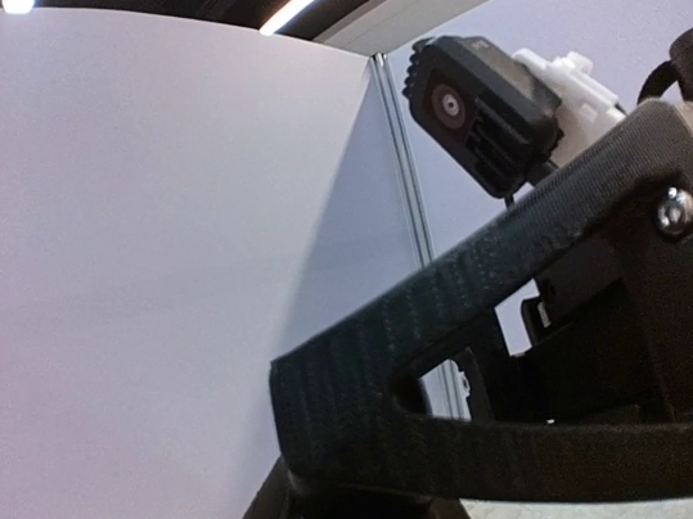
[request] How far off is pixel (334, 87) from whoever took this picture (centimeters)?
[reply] Approximately 86.2 cm.
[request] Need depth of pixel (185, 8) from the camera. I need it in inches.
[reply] I'd estimate 102.1 in.
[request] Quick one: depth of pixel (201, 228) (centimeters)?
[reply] It's 62.7 cm away.
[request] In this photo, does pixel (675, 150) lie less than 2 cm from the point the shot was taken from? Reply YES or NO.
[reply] NO
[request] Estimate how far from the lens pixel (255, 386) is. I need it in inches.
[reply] It's about 25.6 in away.
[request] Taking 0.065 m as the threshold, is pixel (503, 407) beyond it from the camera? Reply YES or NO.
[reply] YES
